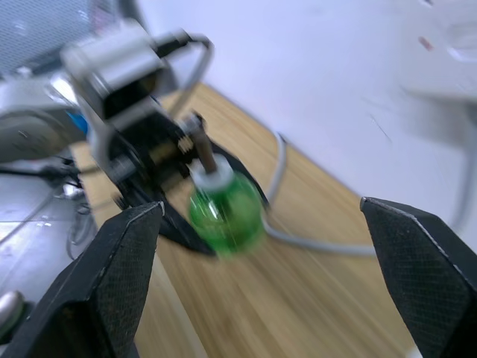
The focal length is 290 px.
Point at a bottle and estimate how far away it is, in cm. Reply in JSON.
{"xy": [226, 201], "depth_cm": 16.4}
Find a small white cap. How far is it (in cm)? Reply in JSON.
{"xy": [218, 180], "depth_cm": 16.4}
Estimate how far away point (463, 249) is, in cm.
6.6
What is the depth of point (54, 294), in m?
0.060
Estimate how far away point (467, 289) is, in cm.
5.9
